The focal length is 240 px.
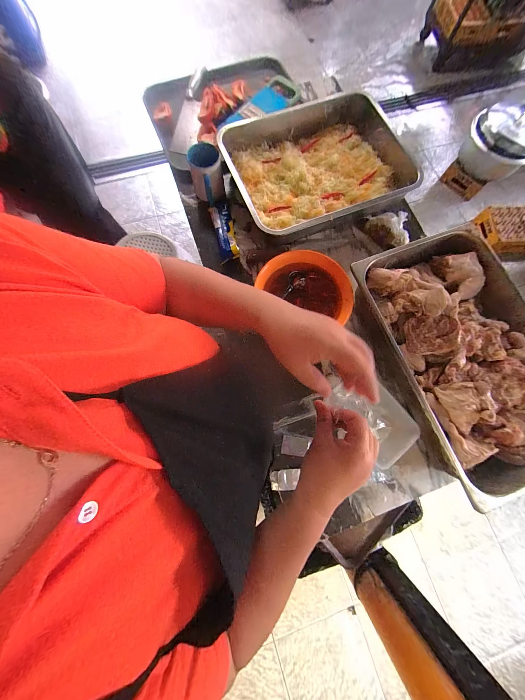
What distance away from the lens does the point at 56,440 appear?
13.8cm

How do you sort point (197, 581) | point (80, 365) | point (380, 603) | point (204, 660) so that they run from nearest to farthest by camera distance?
point (80, 365) → point (197, 581) → point (204, 660) → point (380, 603)

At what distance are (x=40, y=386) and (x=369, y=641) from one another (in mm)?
1808

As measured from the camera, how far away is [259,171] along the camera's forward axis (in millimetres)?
646

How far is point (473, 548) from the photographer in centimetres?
125.6

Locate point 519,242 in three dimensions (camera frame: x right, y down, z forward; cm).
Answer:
(173.9, -72.7, 164.2)

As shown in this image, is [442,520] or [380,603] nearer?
[380,603]

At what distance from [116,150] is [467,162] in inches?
108.30

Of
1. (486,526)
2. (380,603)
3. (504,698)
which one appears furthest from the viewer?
(486,526)

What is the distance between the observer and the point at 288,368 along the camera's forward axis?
10.58 inches

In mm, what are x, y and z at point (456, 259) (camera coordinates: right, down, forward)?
(448, -208, 561)

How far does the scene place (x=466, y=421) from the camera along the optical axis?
488mm

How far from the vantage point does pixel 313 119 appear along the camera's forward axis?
665mm

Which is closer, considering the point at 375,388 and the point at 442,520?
the point at 375,388

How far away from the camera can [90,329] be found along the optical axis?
0.185 meters

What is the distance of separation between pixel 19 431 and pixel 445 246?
77.4cm

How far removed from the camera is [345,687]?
3.689 ft

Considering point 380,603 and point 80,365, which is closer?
point 80,365

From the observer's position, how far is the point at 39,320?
0.160m

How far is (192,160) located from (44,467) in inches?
26.90

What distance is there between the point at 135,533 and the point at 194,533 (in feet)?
0.149

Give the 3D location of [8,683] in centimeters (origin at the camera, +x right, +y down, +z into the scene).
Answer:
(-11.4, 15.0, 10.9)

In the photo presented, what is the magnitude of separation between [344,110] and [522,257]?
6.438 feet
